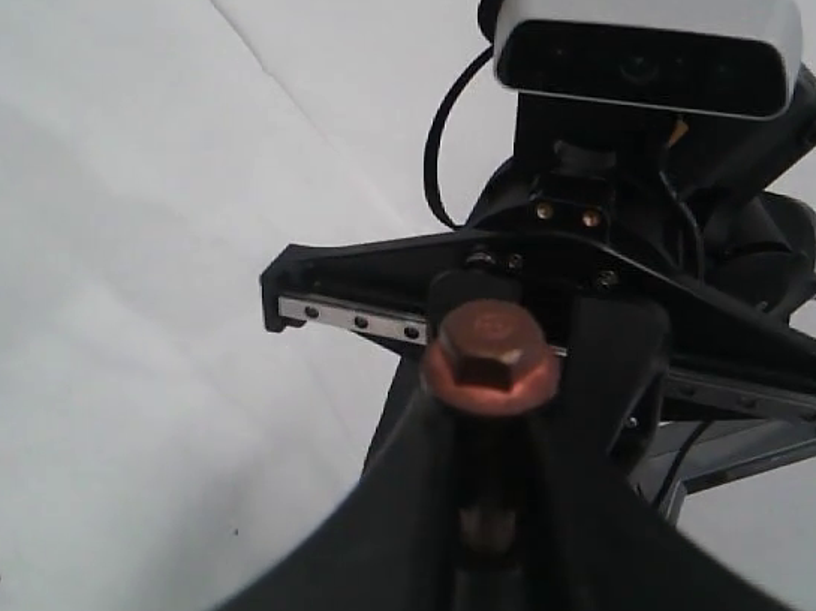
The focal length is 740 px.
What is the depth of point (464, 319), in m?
0.103
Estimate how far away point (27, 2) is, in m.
0.514
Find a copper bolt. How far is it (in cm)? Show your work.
Position in the image: (488, 364)
Opposite edges: (422, 357), (556, 357)
Apparent size = 556 - 422 = 134 px
Actual size ≈ 1.9 cm
Depth = focal length * actual size / apparent size = 740 * 1.9 / 134 = 10.5 cm
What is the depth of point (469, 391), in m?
0.100
